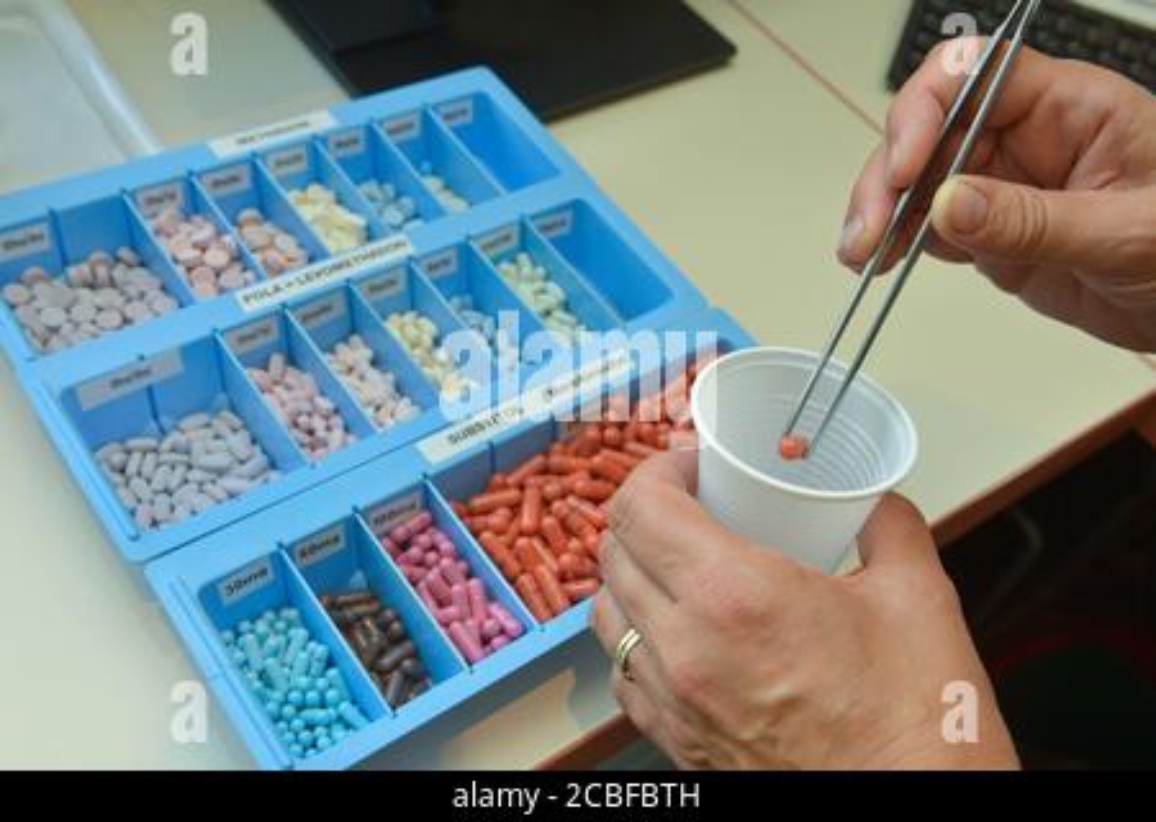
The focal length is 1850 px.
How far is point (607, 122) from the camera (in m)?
0.795
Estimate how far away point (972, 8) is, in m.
0.801
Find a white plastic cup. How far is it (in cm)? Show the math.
Pixel: (807, 484)
Opposite edges: (694, 389), (877, 502)
Size in pixels = √((877 − 694)² + (502 − 389)²) = 215 px
True size ≈ 6.3 cm
Distance = focal length × true size ÷ size in pixels = 1850 × 6.3 ÷ 215 = 54.2 cm
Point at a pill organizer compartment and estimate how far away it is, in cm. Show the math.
Pixel: (160, 417)
Opposite edges: (60, 402), (301, 455)
Size in pixels = √((301 − 60)² + (455 − 402)²) = 247 px
True size ≈ 8.8 cm
Distance = focal length × true size ÷ size in pixels = 1850 × 8.8 ÷ 247 = 65.9 cm
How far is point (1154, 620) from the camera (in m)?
0.857
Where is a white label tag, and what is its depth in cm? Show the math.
Pixel: (522, 409)
Opposite edges: (422, 455), (628, 360)
Size in pixels = √((628 − 422)² + (455 − 360)²) = 227 px
True size ≈ 7.9 cm
Distance = focal length × true size ÷ size in pixels = 1850 × 7.9 ÷ 227 = 64.4 cm
